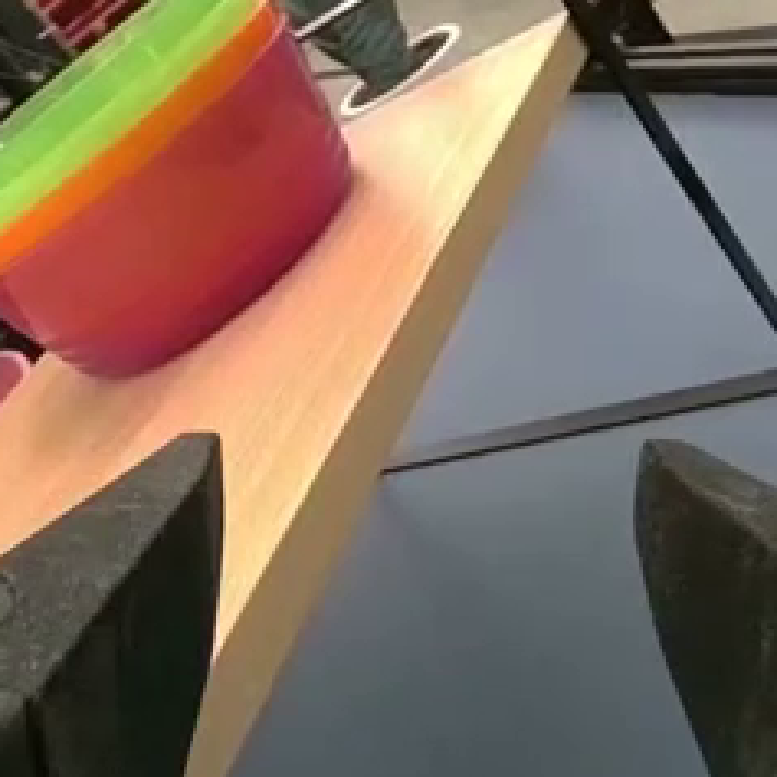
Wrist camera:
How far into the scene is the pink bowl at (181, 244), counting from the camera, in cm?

25.4 cm

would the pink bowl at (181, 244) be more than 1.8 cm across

Yes

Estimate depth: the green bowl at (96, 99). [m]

0.246 m

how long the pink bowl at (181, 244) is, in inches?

3.8 in

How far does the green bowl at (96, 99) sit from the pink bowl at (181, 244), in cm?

3.9 cm

